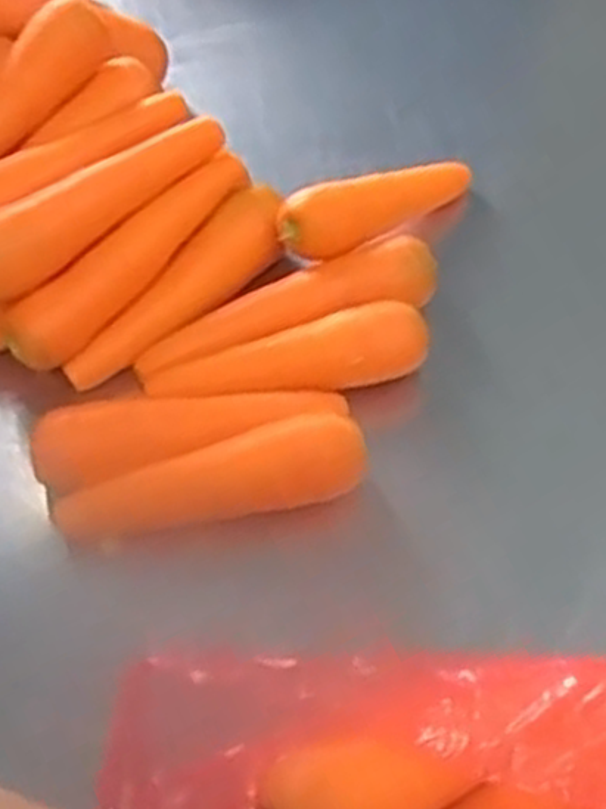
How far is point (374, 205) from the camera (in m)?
0.667
